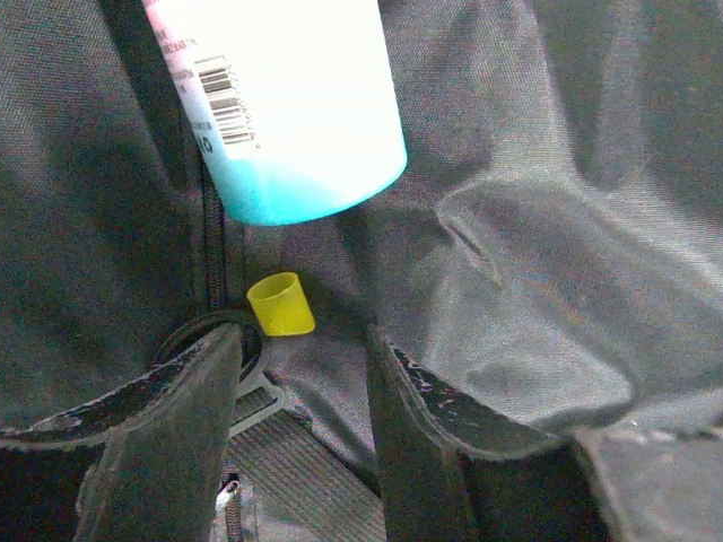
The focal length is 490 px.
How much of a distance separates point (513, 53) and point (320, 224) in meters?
0.06

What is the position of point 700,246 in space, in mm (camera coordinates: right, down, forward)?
(103, -7, 156)

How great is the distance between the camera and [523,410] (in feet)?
0.57

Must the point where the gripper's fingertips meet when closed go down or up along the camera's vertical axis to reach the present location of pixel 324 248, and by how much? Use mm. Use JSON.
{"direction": "up", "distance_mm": 25}

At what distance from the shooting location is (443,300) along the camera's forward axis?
0.488 feet

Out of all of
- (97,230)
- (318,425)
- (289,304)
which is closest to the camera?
(97,230)

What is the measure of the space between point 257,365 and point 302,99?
8.3 cm

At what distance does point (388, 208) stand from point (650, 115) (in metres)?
0.08

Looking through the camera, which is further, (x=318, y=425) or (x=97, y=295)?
(x=318, y=425)

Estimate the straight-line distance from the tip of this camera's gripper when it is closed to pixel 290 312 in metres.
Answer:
0.01

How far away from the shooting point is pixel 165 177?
11.6cm

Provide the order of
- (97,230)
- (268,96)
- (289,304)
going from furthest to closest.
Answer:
(289,304) > (97,230) > (268,96)

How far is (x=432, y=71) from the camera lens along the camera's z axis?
120 mm

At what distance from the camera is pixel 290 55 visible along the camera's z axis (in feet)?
0.28

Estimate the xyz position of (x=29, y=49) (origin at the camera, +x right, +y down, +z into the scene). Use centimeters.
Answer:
(-6.7, -4.5, 9.2)

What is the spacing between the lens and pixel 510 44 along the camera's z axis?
4.80 inches

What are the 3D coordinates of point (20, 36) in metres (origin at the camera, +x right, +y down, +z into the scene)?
(-0.068, -0.047, 0.091)

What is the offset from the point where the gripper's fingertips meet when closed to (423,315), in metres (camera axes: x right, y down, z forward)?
(0.037, -0.005, 0.002)

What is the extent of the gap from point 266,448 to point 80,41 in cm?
12.2

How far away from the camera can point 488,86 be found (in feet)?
0.41

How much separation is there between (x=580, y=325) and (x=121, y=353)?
0.14 metres

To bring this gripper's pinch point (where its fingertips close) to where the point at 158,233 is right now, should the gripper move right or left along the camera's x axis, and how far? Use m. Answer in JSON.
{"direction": "left", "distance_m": 0.033}

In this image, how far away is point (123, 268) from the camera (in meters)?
0.12

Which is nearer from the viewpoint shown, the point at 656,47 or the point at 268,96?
the point at 268,96

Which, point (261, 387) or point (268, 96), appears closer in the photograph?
point (268, 96)

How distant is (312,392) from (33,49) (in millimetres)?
117

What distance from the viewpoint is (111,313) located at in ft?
0.40
